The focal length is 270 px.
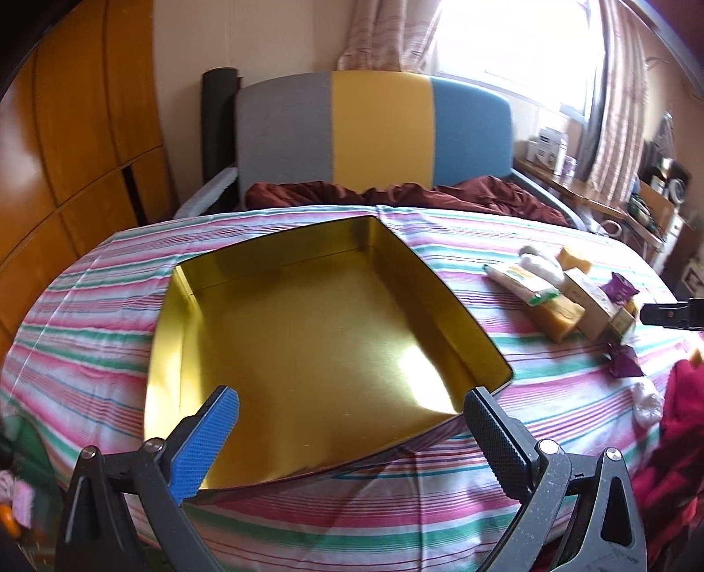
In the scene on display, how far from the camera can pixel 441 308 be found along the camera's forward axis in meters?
0.260

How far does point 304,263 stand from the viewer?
1.187 feet

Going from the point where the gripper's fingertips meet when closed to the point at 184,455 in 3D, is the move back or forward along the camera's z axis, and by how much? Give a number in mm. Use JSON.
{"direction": "back", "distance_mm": 68}

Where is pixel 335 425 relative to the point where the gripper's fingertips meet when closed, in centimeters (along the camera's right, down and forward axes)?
(-1.1, 6.0, 7.5)

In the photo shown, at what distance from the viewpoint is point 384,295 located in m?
0.313

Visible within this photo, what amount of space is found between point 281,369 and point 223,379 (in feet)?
0.196

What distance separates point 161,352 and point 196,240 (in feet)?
0.993

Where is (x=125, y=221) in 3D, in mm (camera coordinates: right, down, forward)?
(-921, -353, 786)

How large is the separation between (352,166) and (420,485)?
98.6 centimetres

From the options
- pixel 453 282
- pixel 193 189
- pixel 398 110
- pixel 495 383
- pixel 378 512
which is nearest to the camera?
pixel 378 512

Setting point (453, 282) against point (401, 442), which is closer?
point (401, 442)

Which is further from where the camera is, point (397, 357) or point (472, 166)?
point (472, 166)

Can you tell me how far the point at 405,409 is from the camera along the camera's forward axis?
214 mm

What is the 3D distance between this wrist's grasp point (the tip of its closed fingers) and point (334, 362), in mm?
121

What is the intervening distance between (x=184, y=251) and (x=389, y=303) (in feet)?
1.219

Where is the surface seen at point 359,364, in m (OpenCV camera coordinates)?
(0.009, 0.053, 0.247)

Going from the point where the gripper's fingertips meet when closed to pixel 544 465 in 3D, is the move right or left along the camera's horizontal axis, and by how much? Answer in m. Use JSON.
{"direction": "right", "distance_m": 0.057}

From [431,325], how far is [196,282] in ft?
0.976

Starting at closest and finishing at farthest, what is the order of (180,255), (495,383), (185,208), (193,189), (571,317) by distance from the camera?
(495,383) < (571,317) < (180,255) < (185,208) < (193,189)

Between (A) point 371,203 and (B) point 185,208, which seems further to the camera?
(B) point 185,208

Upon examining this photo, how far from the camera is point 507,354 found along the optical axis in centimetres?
24.5

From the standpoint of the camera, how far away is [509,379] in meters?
0.173

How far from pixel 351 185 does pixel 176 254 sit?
2.364 feet

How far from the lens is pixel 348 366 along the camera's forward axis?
0.246 meters

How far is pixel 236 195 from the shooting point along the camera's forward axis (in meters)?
0.951

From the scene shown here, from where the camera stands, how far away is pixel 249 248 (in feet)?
1.058

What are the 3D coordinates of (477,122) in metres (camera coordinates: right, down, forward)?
(0.505, -0.733, 0.796)
